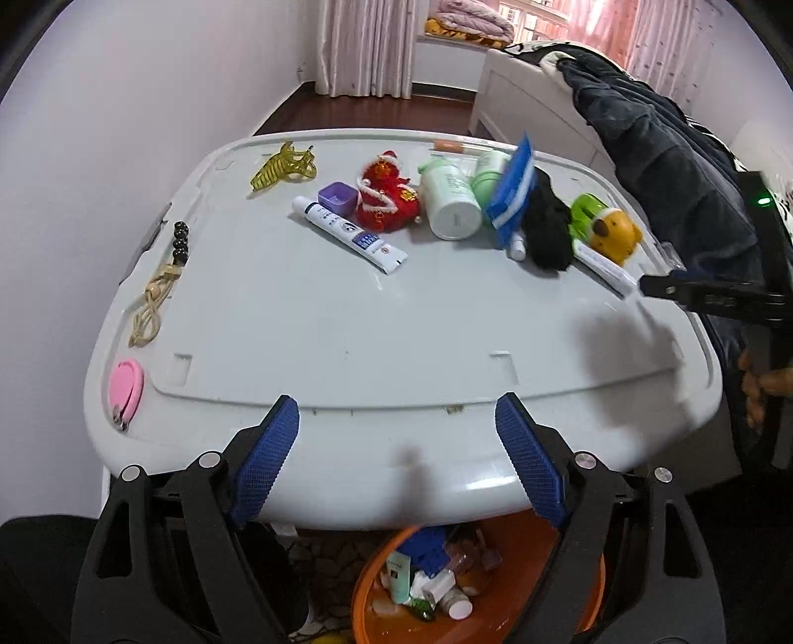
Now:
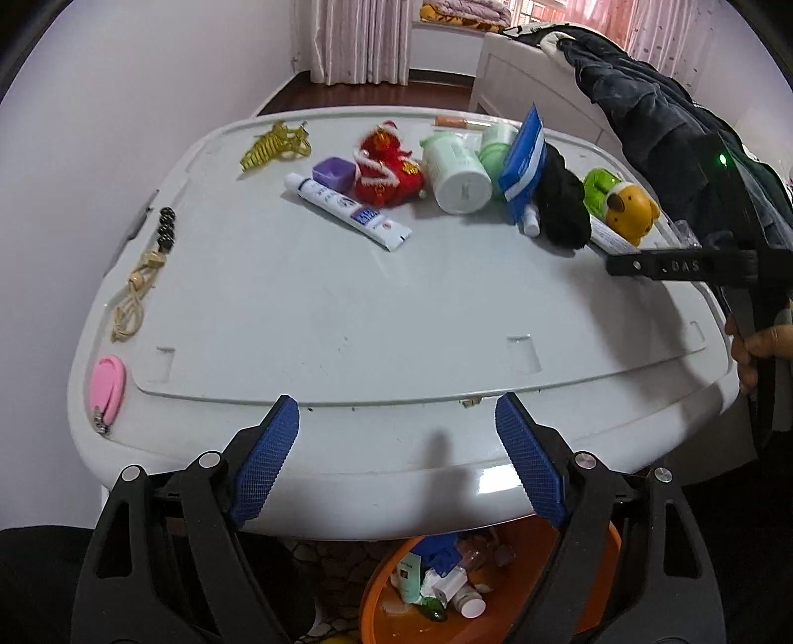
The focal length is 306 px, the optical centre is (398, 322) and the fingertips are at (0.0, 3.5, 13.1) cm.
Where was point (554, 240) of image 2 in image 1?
[539, 263]
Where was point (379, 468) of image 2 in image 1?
[374, 466]
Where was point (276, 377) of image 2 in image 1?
[283, 383]
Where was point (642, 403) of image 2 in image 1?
[613, 417]
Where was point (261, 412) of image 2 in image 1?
[263, 413]
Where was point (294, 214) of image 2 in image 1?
[300, 235]
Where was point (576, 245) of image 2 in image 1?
[561, 268]
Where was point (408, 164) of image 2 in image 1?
[406, 191]
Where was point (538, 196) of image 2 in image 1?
[525, 223]
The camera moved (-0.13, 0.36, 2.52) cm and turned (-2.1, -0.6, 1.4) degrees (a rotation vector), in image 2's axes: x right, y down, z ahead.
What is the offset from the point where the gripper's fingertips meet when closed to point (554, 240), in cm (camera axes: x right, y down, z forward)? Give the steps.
Match in image 1: (539, 263)
Lens distortion: too large to triangulate
Depth ≈ 22.8 cm
Right of the camera ≈ 13.2 cm
Down from the camera ≈ -6.9 cm
From the fingertips = (right, down, depth) - fingertips = (13.2, -6.9, 22.8) - (0.0, 3.5, 13.1) = (13.2, -10.4, 9.7) cm
Would the fingertips close on that exact spot? no
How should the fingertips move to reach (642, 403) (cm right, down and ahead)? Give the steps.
Match in image 1: (613, 417)
Lens distortion: too large to triangulate
Depth ≈ 15.9 cm
Right of the camera ≈ 17.3 cm
Down from the camera ≈ 5.8 cm
From the fingertips = (right, down, depth) - fingertips = (17.3, 5.8, 15.9) - (0.0, 3.5, 13.1) = (17.3, 2.3, 2.8) cm
Would the fingertips close on that exact spot? no
